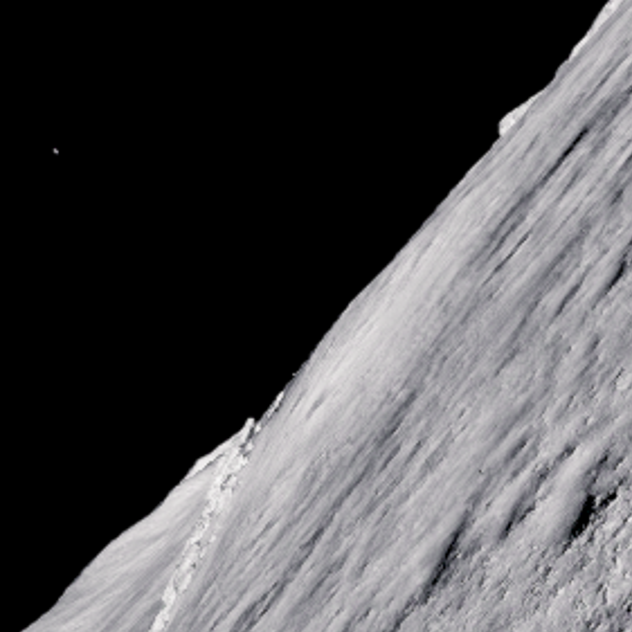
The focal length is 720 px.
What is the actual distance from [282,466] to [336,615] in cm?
1221

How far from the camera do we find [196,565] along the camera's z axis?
26104 millimetres

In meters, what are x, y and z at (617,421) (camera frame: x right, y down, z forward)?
(2.54, 0.96, 6.65)

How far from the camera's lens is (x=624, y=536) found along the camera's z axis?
536 cm

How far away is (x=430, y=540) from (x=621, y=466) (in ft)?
9.85

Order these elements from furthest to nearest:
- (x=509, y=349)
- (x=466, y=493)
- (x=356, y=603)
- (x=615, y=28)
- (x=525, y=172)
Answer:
(x=615, y=28), (x=525, y=172), (x=509, y=349), (x=356, y=603), (x=466, y=493)

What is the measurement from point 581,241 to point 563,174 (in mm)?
5248

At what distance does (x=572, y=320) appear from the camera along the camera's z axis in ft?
31.5

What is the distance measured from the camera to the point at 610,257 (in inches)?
395

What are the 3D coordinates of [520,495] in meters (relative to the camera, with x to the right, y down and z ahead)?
(1.94, 1.79, 7.26)

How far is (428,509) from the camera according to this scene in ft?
30.5

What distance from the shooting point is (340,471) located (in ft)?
51.4

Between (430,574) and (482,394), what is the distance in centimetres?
352

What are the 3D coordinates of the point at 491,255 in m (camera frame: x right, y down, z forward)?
(3.73, -1.22, 17.03)

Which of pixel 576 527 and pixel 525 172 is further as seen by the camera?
pixel 525 172

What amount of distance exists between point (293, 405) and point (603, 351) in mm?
18422

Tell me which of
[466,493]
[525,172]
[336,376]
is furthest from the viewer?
[336,376]

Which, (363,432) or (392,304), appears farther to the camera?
(392,304)

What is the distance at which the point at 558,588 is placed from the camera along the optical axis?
557 cm

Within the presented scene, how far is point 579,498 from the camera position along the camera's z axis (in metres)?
6.27

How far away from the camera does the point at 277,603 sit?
12793 millimetres

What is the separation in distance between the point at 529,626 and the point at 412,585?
2609 mm

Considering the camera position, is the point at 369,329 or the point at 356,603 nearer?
the point at 356,603
